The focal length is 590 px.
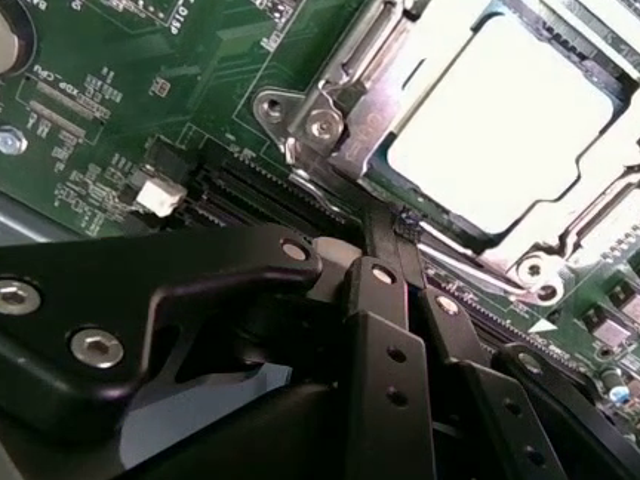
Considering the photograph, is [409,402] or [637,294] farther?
[637,294]

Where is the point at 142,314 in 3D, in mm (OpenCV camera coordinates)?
(-24, 10, 79)

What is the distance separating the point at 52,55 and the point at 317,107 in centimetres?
6.6

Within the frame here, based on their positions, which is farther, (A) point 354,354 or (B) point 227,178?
(B) point 227,178

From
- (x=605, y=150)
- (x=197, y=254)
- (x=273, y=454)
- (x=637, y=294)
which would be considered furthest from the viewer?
(x=637, y=294)

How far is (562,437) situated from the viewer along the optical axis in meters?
0.100

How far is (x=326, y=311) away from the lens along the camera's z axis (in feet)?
0.357

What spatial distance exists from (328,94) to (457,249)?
0.182ft

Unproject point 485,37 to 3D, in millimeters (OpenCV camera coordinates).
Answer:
(36, -44, 129)

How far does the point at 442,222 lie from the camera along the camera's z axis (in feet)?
0.526

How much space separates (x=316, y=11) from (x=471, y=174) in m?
0.053

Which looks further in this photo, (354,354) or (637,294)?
(637,294)

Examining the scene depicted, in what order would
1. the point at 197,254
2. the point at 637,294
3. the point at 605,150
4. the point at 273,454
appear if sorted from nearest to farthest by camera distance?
the point at 273,454
the point at 197,254
the point at 605,150
the point at 637,294

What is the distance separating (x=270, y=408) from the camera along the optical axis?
0.080 metres

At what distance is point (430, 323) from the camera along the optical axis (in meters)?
0.115

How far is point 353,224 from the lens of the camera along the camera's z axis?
6.37 inches

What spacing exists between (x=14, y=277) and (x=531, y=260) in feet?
0.415

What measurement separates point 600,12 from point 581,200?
4.5cm

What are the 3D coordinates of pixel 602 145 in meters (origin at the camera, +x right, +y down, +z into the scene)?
(0.068, -0.023, 0.141)

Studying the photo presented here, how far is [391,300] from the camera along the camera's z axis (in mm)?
111

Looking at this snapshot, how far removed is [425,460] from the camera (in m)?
0.072

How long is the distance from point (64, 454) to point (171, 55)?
10.3 cm

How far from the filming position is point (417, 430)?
0.077m
